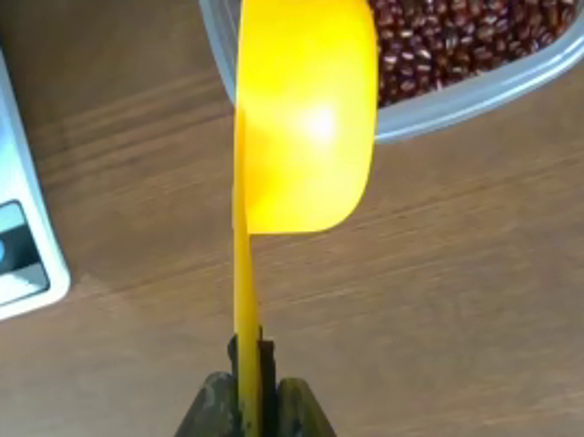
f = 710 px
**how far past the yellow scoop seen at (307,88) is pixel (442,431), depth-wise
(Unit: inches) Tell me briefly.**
9.3 inches, approximately.

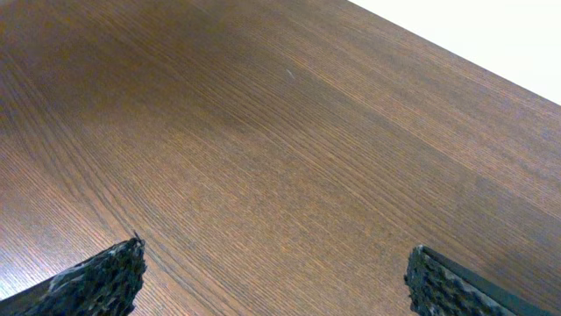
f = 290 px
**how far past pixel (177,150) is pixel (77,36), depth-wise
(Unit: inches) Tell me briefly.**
2.7 inches, approximately.

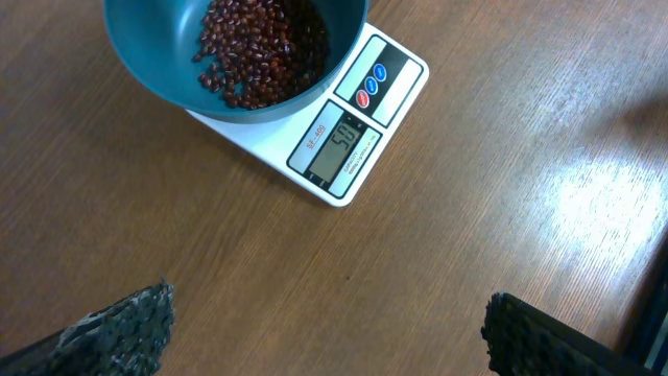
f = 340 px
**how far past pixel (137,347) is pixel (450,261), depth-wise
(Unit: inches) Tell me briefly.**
8.3 inches, approximately.

